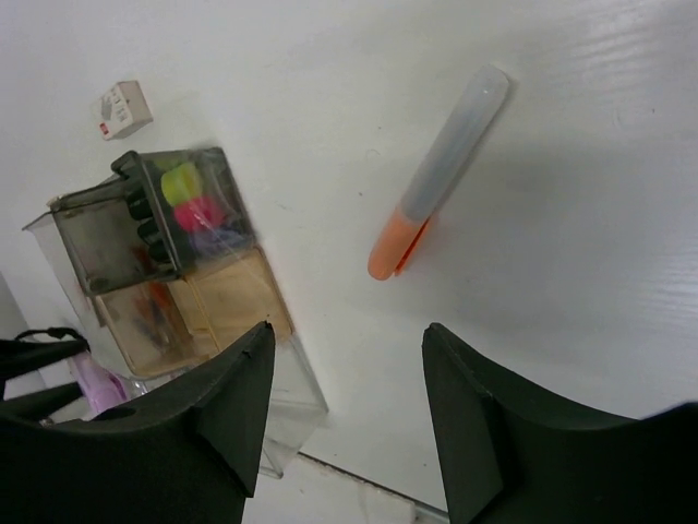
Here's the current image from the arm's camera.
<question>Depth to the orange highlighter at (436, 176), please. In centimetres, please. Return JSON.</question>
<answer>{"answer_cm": 20.3}</answer>
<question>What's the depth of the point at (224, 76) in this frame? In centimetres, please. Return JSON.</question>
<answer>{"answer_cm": 27.0}</answer>
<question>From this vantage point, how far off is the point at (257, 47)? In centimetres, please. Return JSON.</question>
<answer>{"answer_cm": 24.7}</answer>
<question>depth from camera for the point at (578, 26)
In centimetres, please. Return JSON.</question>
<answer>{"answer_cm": 16.0}</answer>
